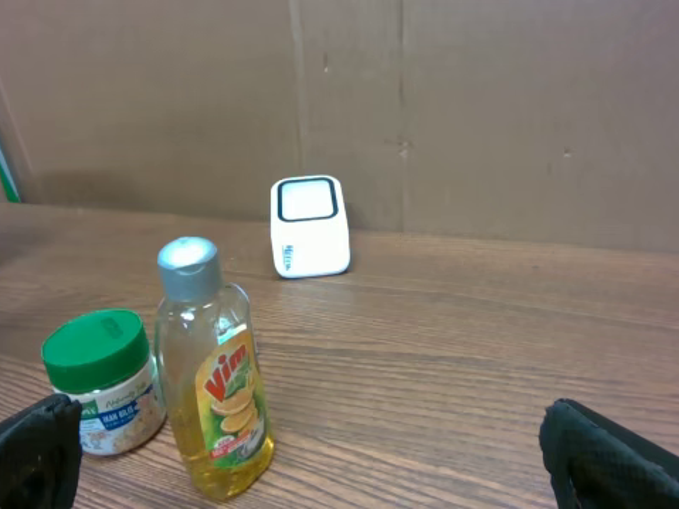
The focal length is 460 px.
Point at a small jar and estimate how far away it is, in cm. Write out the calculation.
Location: (95, 352)
Opposite edges: (84, 315), (128, 450)
Span in the image = sqrt((128 - 84)^2 + (450 - 315)^2) = 142 px
True span ≈ 10.1 cm
Depth = focal length * true span / span in the image = 460 * 10.1 / 142 = 32.7 cm
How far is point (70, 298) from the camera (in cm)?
54.4
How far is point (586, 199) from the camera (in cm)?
54.2
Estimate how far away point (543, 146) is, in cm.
53.6
